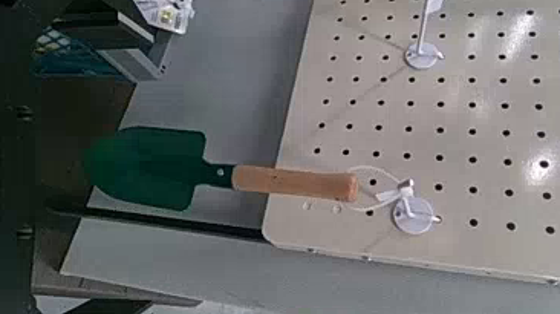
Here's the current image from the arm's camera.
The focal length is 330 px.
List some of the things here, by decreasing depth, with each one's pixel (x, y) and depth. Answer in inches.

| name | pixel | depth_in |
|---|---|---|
| blue plastic basket | [57, 54] | 12.2 |
| white pegboard hook | [412, 215] | 11.1 |

